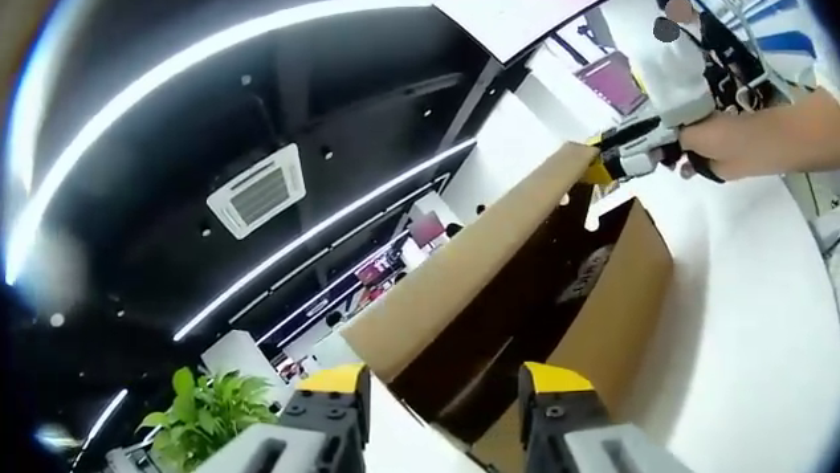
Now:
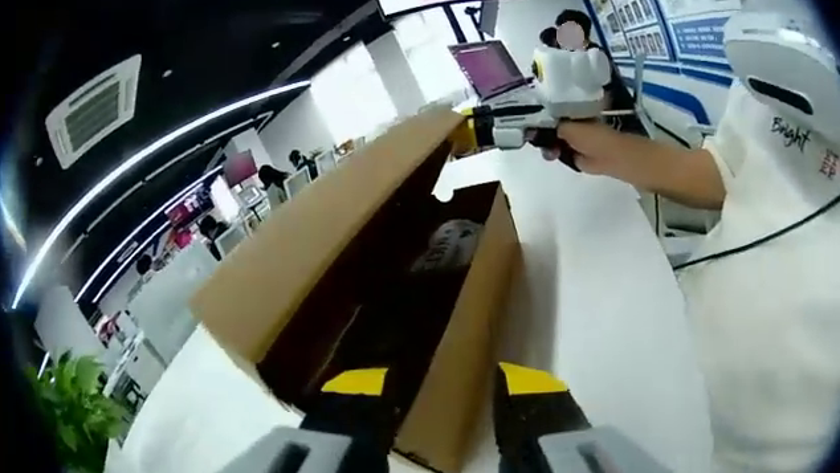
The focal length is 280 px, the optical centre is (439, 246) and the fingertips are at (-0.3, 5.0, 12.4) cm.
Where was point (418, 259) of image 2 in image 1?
[566, 289]
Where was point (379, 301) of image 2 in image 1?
[528, 332]
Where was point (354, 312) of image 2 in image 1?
[504, 343]
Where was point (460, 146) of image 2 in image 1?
[599, 182]
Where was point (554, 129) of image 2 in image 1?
[676, 142]
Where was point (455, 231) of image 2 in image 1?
[601, 257]
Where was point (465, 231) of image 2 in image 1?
[608, 255]
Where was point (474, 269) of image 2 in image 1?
[600, 287]
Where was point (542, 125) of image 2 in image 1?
[663, 141]
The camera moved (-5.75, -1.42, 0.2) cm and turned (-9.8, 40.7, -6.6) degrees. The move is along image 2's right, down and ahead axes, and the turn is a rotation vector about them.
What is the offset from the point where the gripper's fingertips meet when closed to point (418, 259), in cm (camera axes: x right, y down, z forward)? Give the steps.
In image 1: (566, 289)
Lens distortion: too large to triangulate
Depth by eye ≈ 30.6 cm
Right of the camera = (x − centre x) × depth / focal length = (418 − 439) × 30.6 / 280 = -2.3 cm
Down from the camera = (y − centre y) × depth / focal length = (259 − 246) × 30.6 / 280 = 1.4 cm
From the fingertips = (right, down, depth) − fingertips = (-2.3, 1.4, 30.6) − (-0.3, 5.0, 12.4) = (-2.0, -3.6, 18.2) cm
Would the fingertips close on that exact spot? no
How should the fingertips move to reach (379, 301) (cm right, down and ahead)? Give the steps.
In image 1: (528, 332)
Lens distortion: too large to triangulate
Depth by eye ≈ 27.7 cm
Right of the camera ≈ -6.1 cm
Down from the camera ≈ 5.6 cm
From the fingertips = (right, down, depth) − fingertips = (-6.1, 5.6, 27.7) − (-0.3, 5.0, 12.4) = (-5.8, 0.6, 15.3) cm
Would the fingertips close on that exact spot? no
